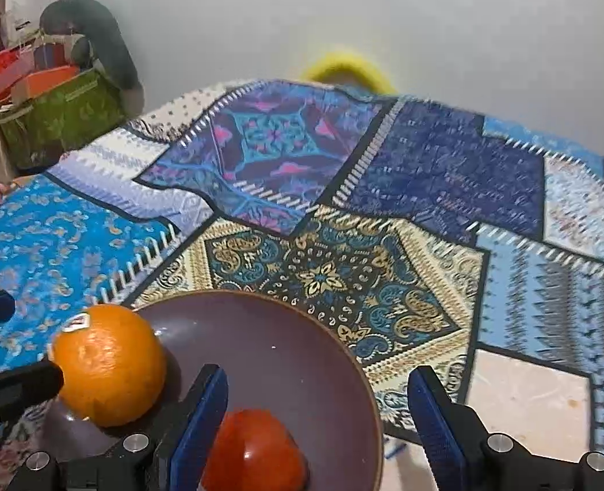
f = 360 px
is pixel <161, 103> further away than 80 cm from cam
Yes.
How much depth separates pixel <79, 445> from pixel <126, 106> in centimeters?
Roughly 127.2 cm.
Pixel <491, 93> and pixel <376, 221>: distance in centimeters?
Roughly 100.7 cm.
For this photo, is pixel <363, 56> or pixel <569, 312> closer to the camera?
Pixel <569, 312>.
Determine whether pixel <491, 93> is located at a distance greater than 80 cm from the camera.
Yes.
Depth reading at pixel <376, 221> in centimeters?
Roughly 30.8 cm.
